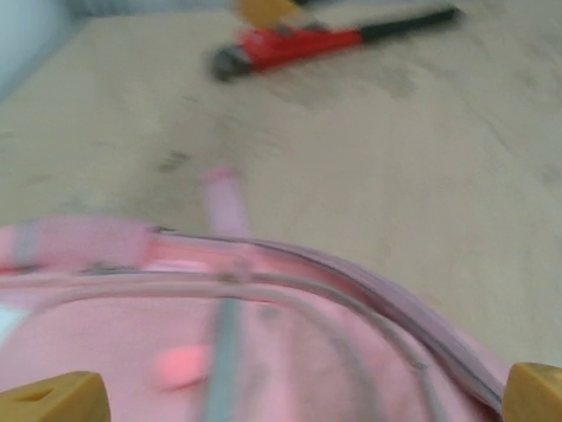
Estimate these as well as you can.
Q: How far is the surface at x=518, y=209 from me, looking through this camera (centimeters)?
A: The camera is 32 cm from the surface at x=518, y=209.
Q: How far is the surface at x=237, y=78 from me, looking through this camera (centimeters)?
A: The camera is 51 cm from the surface at x=237, y=78.
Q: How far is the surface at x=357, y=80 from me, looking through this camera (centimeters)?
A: The camera is 47 cm from the surface at x=357, y=80.
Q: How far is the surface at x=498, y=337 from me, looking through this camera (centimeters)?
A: The camera is 26 cm from the surface at x=498, y=337.
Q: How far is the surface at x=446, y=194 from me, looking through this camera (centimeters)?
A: The camera is 34 cm from the surface at x=446, y=194.
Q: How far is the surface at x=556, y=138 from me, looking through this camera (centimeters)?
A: The camera is 37 cm from the surface at x=556, y=138.
